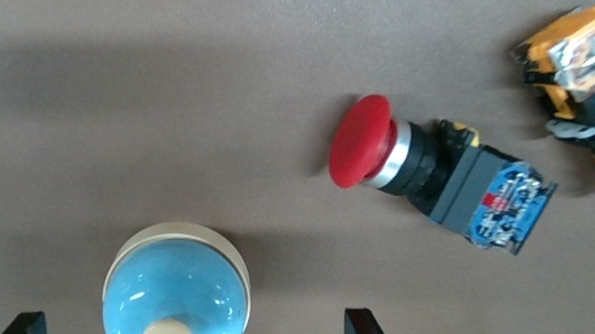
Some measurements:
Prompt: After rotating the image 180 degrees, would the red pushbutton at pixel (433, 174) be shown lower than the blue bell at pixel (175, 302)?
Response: yes

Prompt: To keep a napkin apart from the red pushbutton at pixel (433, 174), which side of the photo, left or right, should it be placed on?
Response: left

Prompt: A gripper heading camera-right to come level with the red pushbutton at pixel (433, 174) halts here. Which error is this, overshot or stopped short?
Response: stopped short

